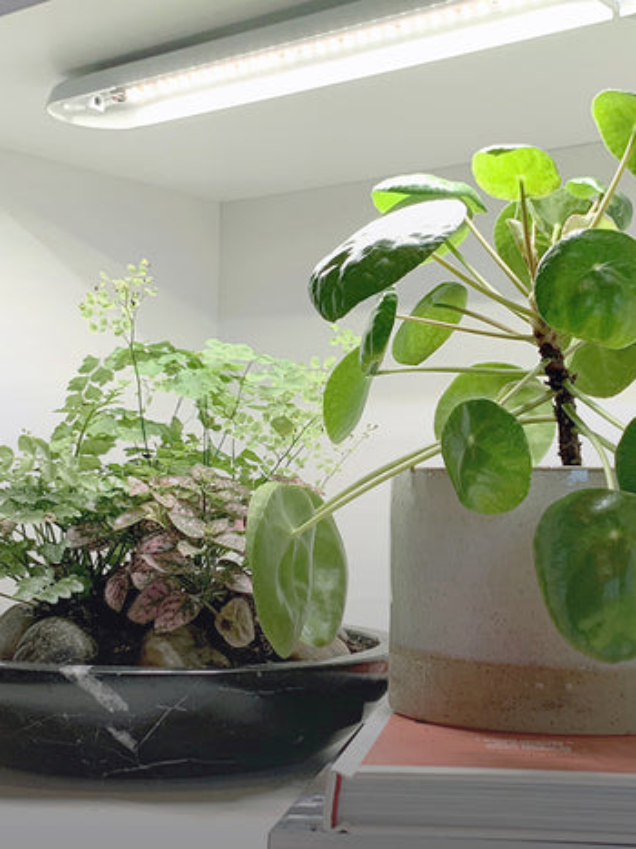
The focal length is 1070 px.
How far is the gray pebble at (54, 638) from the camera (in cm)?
89.6
